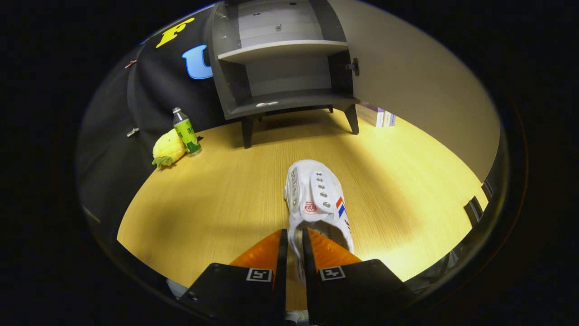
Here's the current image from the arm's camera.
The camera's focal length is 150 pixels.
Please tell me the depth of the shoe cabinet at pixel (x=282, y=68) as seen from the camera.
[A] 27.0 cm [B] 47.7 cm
[B]

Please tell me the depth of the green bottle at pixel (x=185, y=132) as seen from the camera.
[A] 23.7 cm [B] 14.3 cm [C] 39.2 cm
[C]

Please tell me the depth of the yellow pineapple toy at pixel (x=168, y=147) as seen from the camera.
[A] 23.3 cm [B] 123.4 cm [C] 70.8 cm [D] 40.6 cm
[D]

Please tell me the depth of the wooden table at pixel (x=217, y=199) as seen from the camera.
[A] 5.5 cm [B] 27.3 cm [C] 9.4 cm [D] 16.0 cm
[B]

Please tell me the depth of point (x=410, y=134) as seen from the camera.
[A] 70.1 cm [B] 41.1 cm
[B]

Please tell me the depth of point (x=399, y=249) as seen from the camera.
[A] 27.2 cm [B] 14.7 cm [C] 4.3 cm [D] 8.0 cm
[B]

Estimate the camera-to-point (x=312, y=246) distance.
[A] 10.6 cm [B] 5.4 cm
[A]

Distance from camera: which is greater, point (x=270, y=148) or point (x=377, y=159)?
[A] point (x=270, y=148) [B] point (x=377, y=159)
[A]

